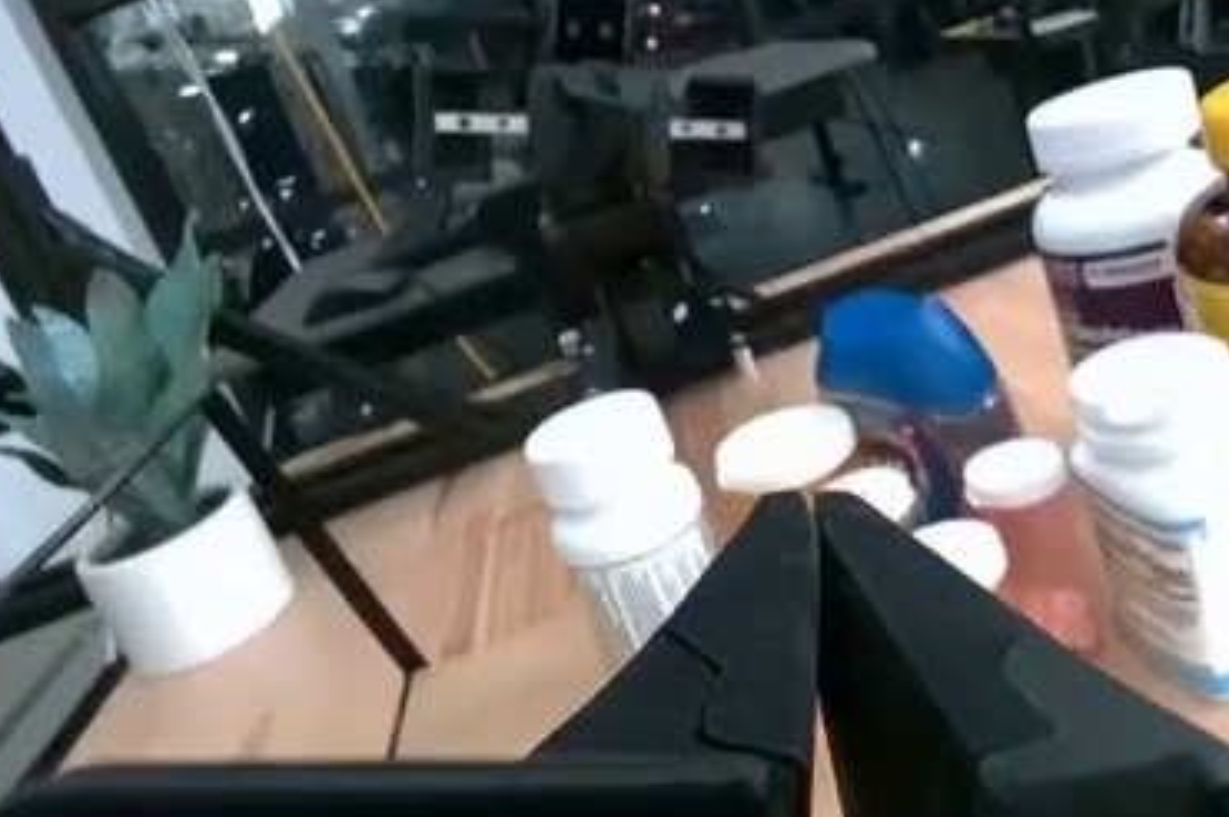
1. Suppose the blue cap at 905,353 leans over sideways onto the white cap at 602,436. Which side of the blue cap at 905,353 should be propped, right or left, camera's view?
left
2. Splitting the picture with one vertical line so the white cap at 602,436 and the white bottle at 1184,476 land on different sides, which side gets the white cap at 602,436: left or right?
left
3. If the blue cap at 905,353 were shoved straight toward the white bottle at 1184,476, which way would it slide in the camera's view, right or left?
right
